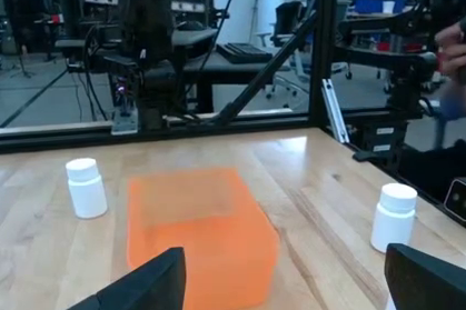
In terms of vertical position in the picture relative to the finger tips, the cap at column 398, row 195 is further up.
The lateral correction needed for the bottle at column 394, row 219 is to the right.
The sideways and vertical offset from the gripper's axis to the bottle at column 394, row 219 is 14.2 cm right and 10.0 cm down.
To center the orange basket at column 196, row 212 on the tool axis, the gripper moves 7.8 cm left and 11.9 cm down.
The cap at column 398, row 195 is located 30.0 cm from the end effector's fingertips.
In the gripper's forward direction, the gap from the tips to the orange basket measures 31.6 cm.
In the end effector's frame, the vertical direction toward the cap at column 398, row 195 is down.
